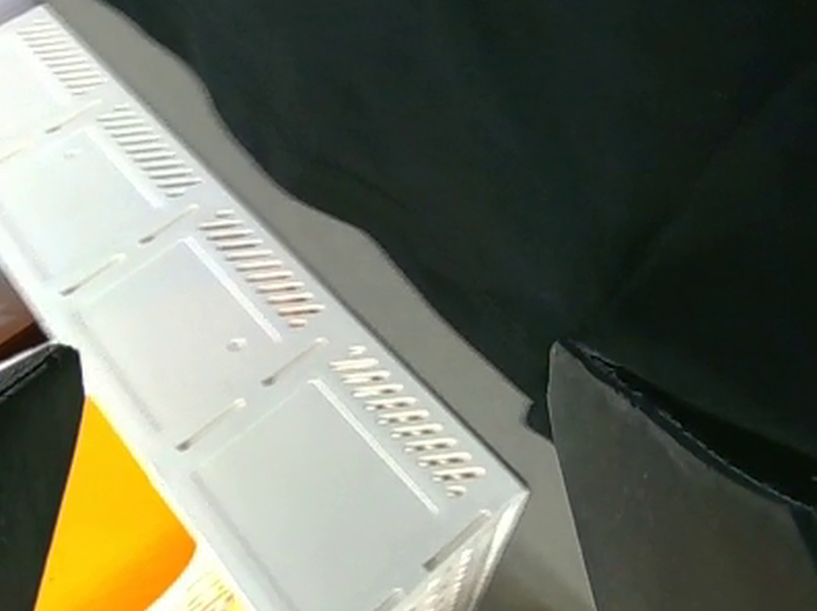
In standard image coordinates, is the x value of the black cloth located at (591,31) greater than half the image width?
yes
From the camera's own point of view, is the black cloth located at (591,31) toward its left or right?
right
